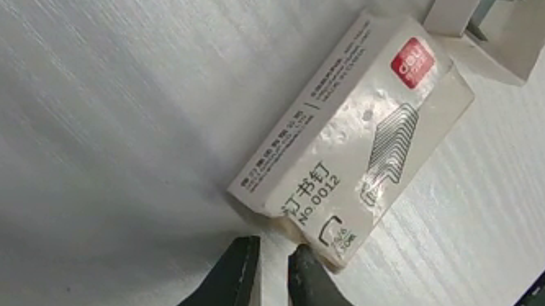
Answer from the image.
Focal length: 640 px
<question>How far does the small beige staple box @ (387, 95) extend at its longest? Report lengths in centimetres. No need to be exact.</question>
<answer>Approximately 5 cm.</answer>
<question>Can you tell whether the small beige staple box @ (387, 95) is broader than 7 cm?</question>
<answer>no</answer>
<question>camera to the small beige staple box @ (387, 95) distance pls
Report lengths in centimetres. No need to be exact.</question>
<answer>It's 14 cm away.</answer>
